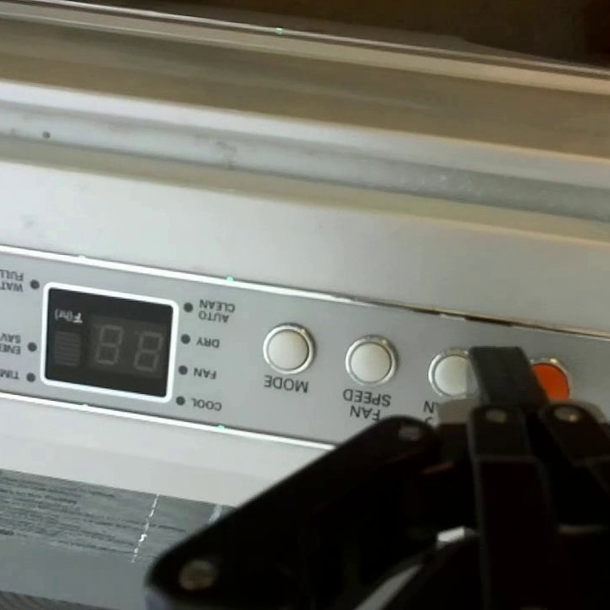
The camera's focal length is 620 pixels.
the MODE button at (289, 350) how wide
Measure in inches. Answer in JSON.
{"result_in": 0.6}
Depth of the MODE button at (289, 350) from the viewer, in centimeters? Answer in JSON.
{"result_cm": 19.1}
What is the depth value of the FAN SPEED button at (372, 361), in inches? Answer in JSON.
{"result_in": 7.5}
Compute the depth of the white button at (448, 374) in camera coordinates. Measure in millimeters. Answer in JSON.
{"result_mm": 190}
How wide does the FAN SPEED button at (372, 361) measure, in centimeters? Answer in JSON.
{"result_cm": 1.6}
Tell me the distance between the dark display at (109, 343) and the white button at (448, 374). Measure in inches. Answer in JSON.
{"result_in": 4.2}
